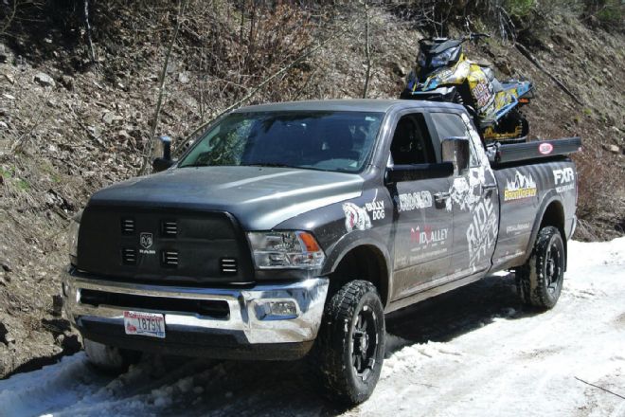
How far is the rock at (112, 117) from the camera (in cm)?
966.8
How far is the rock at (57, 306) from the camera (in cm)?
667.8
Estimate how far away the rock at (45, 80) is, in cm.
949.2
